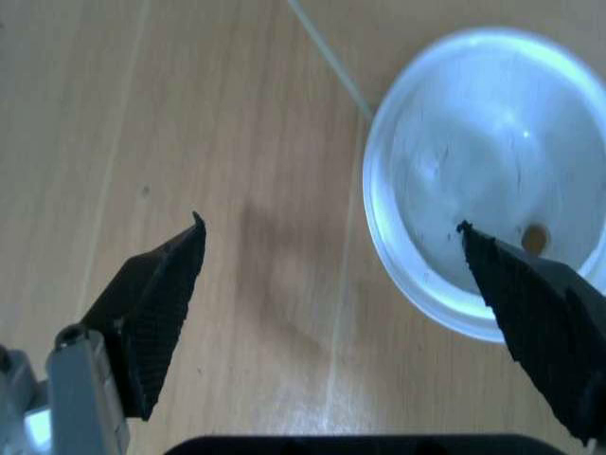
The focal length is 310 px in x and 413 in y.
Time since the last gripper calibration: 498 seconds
Which is closer: pixel <509, 331>, the spot at <473, 160>?

pixel <509, 331>

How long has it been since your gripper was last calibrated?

It has been 498 seconds since my gripper was last calibrated.

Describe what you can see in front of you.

I see a wood-grained surface with a round, white, dish-like object on the right, partly cut off by the edge of the view. There is a small brown spot within it, and a pale line runs across the surface near it. My two dark gripper fingers reach in from the lower left and lower right.

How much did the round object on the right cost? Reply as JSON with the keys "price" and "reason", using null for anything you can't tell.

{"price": null, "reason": "The photo does not show what the round object cost."}

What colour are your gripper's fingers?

Black

